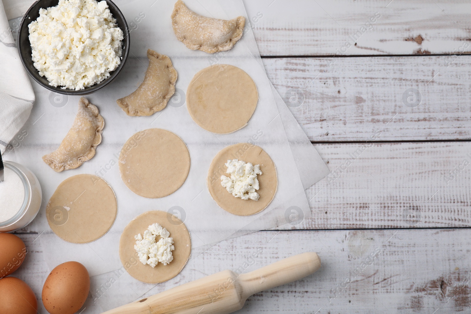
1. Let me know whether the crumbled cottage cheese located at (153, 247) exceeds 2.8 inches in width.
no
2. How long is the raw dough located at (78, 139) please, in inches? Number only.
2.9
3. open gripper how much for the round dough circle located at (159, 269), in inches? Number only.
2.7
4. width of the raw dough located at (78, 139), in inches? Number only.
1.2
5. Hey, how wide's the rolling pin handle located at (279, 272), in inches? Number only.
0.9
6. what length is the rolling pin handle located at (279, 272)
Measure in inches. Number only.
3.0
